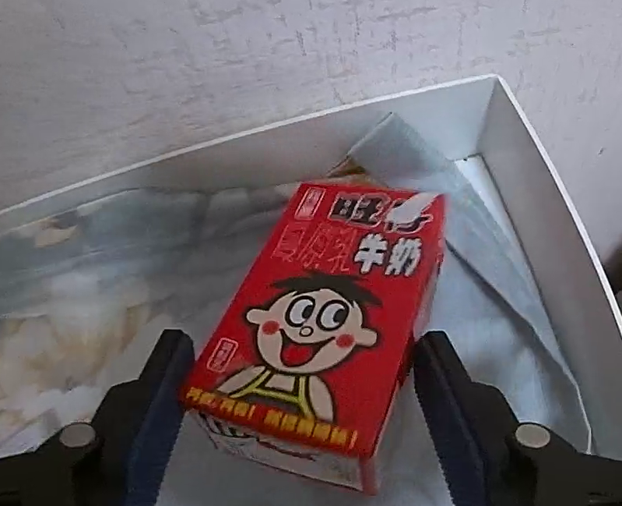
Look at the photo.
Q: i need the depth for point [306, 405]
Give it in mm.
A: ~94 mm
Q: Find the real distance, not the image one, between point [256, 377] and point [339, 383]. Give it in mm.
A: ~18 mm
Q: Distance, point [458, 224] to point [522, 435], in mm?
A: ~100 mm
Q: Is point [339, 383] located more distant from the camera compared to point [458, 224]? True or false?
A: false
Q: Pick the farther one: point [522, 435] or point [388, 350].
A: point [388, 350]
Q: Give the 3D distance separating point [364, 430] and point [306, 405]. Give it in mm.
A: ~13 mm
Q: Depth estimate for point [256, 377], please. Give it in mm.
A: ~99 mm
